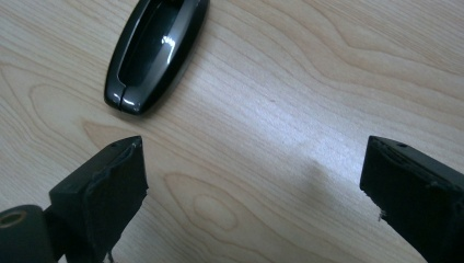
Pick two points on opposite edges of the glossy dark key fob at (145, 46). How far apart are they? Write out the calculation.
True size ≈ 3.7 cm
Edges: (120, 36), (183, 63)
Size in the image = √((183 - 120)² + (63 - 36)²) = 69 px
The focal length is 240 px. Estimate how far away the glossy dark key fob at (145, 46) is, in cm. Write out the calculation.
Distance from the camera = focal length × true size / size in the image = 240 × 3.7 / 69 = 12.9 cm
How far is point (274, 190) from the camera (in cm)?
12.4
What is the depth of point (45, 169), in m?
0.13
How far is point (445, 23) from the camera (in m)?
0.14
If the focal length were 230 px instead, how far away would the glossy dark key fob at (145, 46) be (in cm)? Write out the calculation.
Distance from the camera = focal length × true size / size in the image = 230 × 3.7 / 69 = 12.3 cm
